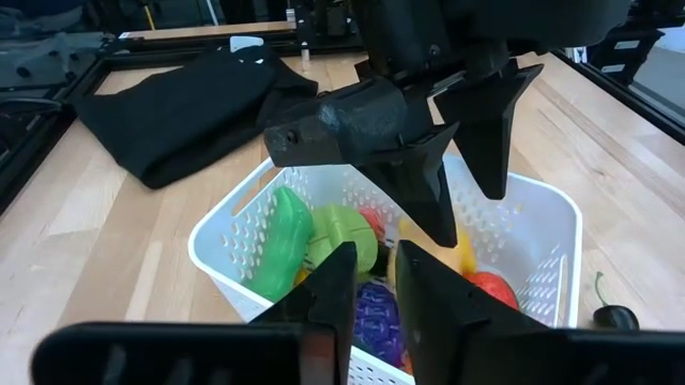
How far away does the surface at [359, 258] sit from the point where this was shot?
Somewhere near 23.1 centimeters.
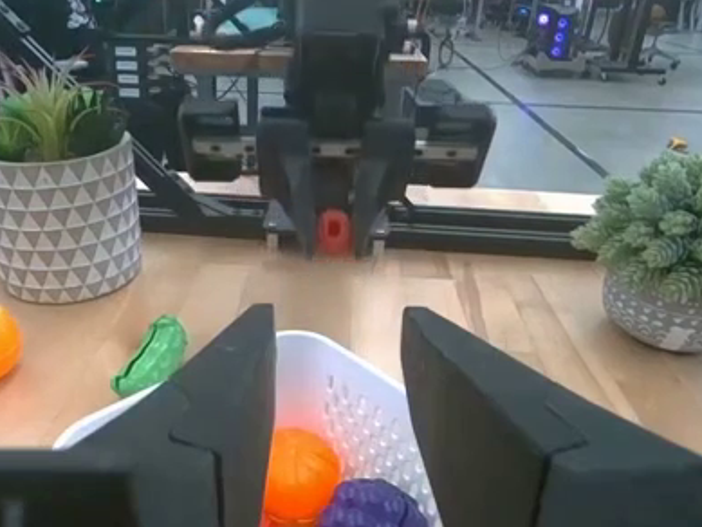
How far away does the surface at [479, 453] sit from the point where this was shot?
Somewhere near 7.9 centimeters.
